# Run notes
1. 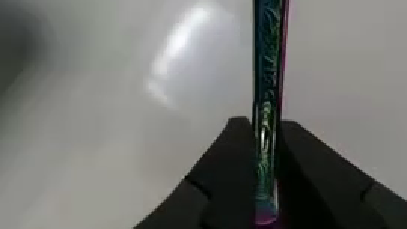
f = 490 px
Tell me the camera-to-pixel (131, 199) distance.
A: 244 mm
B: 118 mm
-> A: 244 mm
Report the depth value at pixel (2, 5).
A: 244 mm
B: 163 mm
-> A: 244 mm
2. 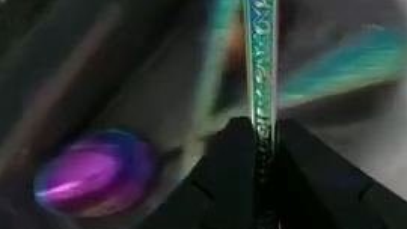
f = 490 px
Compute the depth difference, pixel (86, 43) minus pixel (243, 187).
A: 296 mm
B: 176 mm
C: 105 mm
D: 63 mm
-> B: 176 mm
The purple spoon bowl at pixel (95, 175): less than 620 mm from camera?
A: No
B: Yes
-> B: Yes
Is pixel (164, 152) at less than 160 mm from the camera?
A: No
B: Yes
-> A: No
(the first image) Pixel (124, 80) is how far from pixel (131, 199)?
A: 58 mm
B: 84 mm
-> A: 58 mm
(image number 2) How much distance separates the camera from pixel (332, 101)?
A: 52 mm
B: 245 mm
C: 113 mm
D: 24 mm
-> B: 245 mm
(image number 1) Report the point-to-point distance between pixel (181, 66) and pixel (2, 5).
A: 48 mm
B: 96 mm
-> B: 96 mm
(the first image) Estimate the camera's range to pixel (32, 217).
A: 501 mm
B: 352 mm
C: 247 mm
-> C: 247 mm
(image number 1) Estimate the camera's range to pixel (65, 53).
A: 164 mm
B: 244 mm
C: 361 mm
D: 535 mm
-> B: 244 mm
